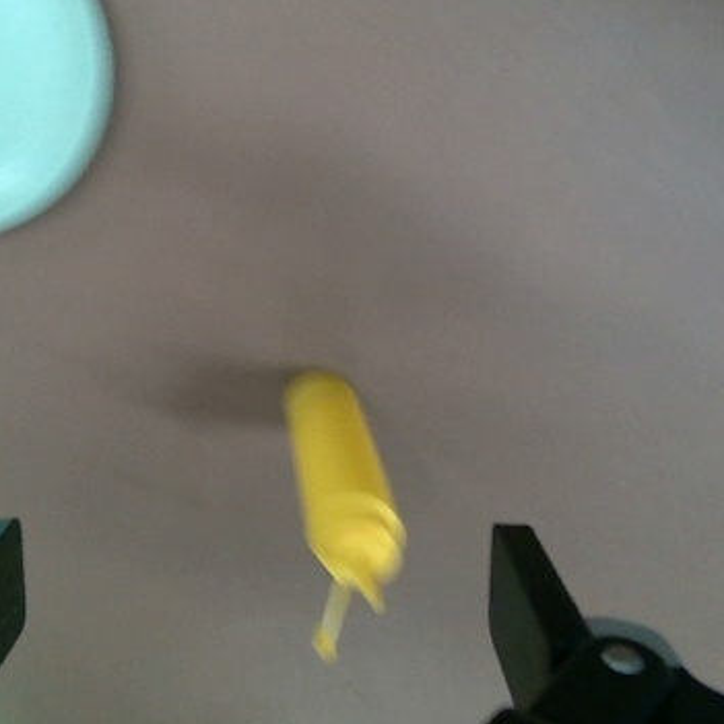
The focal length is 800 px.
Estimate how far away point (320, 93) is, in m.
0.466
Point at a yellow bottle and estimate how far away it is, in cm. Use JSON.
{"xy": [355, 527], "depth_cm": 40.4}
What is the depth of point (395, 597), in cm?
61.6
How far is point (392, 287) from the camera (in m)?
0.518
